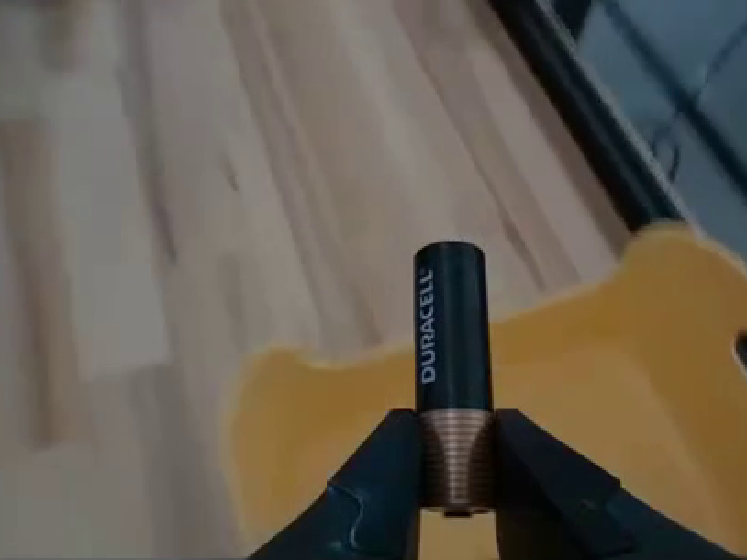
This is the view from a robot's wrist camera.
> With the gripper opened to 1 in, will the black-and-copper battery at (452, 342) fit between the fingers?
yes
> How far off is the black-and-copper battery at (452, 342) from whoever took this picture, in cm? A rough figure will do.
10 cm
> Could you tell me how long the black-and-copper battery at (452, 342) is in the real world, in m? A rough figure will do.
0.05 m
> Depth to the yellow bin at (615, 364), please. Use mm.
288 mm
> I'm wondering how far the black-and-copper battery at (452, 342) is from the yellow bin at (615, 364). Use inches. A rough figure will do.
8 in
